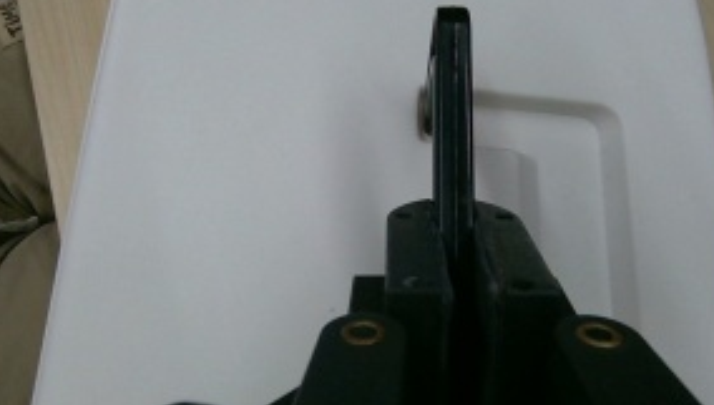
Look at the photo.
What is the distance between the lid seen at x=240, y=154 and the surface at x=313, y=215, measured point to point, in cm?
2.3 cm
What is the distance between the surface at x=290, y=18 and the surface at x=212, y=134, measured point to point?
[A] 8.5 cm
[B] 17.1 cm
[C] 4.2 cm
C
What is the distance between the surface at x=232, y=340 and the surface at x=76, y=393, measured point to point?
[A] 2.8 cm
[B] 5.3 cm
A
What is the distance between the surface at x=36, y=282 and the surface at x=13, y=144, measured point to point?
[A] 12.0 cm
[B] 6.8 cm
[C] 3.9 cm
A
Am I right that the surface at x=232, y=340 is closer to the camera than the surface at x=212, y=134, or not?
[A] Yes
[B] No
A
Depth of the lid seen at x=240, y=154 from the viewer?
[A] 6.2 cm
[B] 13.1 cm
B
